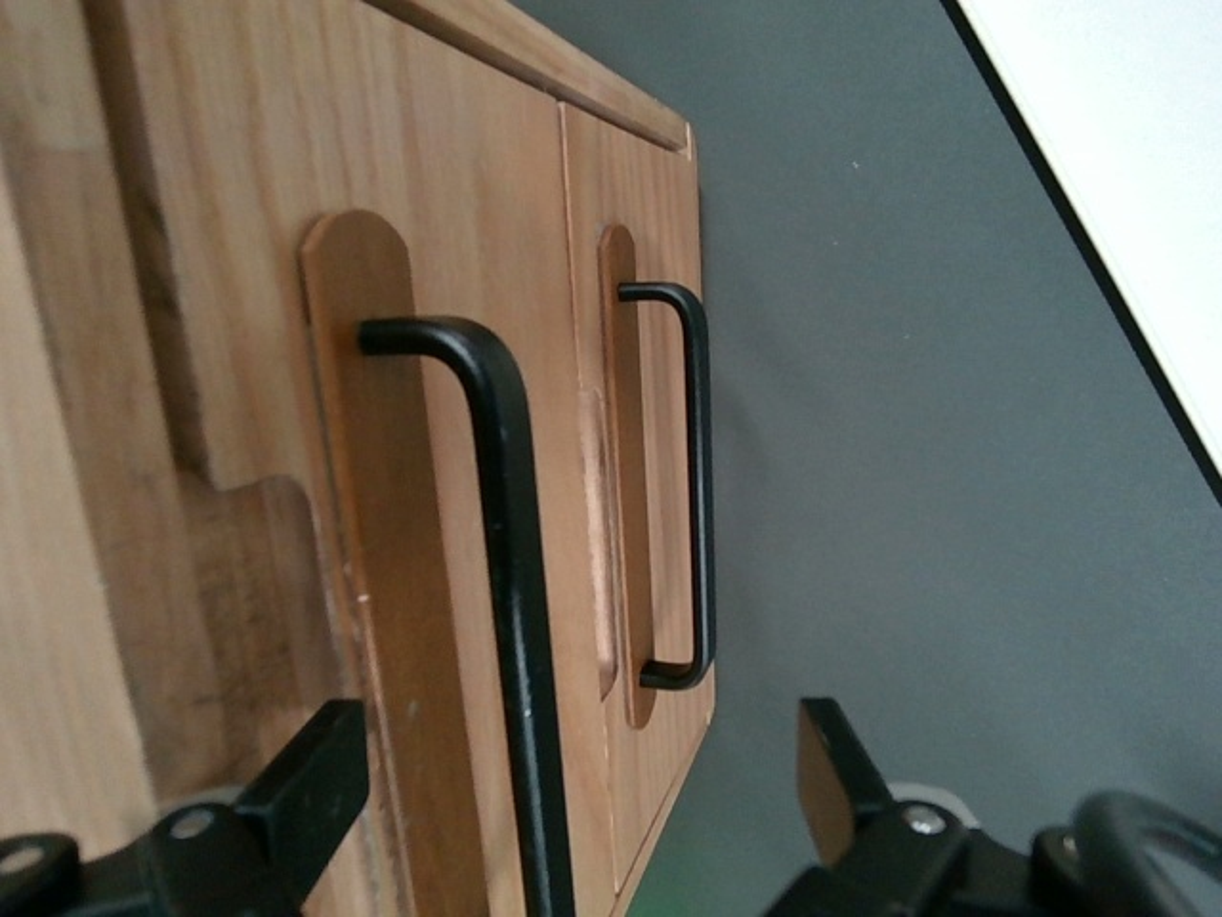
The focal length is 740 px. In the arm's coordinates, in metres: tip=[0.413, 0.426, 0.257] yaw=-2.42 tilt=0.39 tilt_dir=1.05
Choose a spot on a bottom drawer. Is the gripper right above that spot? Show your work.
Bottom drawer: at (631, 213)
Where the gripper would land: (788, 434)
Gap right in the picture ≈ -0.050 m
Gap up in the picture ≈ 0.113 m
Picture right, in the arm's axes = (cos(yaw), sin(yaw)) = (cos(-2.42), sin(-2.42)) = (-0.751, -0.661)
Picture up, in the arm's axes = (-sin(yaw), cos(yaw)) = (0.661, -0.751)
Move = gap right * picture right + gap up * picture up = -0.050 * (-0.751, -0.661) + 0.113 * (0.661, -0.751) = (0.112, -0.052) m
Target = tip + move = (0.413, 0.426) + (0.112, -0.052) = (0.525, 0.374) m
Distance to move = sqrt(0.112^2 + (-0.052)^2) = 0.123 m
Lined up (within 0.02 m)? 0.123 >= 0.02, so no
